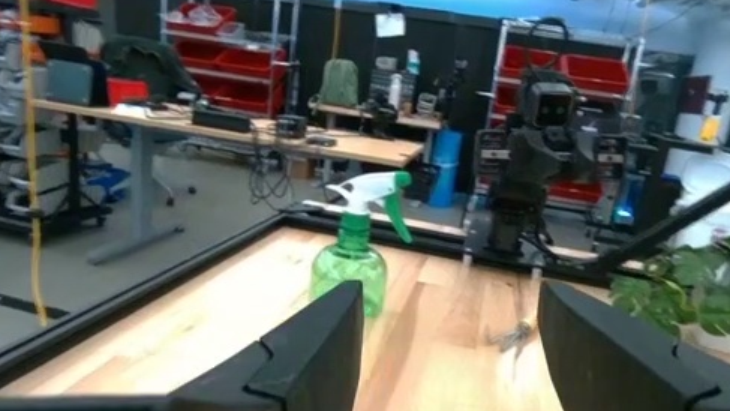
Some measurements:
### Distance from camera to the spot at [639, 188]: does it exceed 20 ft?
No

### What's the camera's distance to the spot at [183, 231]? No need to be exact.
~11 ft

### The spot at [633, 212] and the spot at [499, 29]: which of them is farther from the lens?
The spot at [499, 29]

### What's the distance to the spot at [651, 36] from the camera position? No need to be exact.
~14 ft

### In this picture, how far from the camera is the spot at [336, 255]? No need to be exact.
~2 ft

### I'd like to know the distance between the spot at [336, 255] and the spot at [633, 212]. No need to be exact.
~13 ft

